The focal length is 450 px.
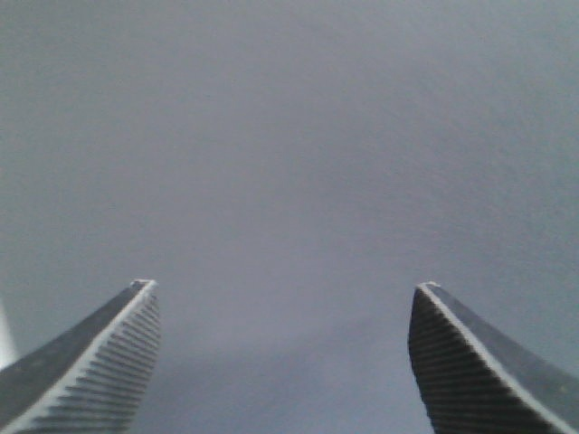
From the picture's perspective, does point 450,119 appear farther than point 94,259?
No

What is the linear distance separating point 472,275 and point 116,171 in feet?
0.569

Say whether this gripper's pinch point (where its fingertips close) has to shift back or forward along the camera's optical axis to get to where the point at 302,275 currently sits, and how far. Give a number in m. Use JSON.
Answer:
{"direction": "forward", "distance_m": 0.093}

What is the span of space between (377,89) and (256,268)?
10.0 centimetres

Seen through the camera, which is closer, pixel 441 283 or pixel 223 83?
pixel 223 83

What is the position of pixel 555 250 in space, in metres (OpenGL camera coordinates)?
(0.117, -0.021, -0.199)

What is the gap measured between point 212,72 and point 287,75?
0.035 m

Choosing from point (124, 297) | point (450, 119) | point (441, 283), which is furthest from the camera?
point (441, 283)

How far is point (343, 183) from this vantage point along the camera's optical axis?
0.676ft

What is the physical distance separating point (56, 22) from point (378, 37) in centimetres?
14.8

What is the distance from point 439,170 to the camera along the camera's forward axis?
20.1 centimetres

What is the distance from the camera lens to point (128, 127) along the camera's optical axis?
213mm

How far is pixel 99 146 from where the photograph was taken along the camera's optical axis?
21.5 cm

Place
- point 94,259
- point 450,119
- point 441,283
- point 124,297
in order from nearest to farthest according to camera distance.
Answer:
point 124,297 → point 450,119 → point 94,259 → point 441,283

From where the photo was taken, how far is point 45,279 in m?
0.226

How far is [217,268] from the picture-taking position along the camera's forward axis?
0.715ft

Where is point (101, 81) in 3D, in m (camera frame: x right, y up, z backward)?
(-0.088, 0.056, -0.211)

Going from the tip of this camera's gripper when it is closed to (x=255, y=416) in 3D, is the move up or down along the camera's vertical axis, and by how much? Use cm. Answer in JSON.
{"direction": "down", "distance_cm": 7.8}

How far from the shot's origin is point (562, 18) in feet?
0.645

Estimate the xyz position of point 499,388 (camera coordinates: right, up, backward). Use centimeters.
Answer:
(3.5, -3.1, -7.6)

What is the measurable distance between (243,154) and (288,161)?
0.070 ft

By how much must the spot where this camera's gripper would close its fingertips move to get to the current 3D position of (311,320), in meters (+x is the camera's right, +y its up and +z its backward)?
(0.010, -0.027, -0.095)

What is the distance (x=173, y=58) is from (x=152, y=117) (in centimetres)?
2.9

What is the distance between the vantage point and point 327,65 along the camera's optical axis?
0.656ft

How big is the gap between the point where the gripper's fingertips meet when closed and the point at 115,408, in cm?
4.8

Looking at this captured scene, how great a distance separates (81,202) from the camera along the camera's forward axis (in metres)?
0.219

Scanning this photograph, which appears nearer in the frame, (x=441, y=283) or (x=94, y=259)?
(x=94, y=259)
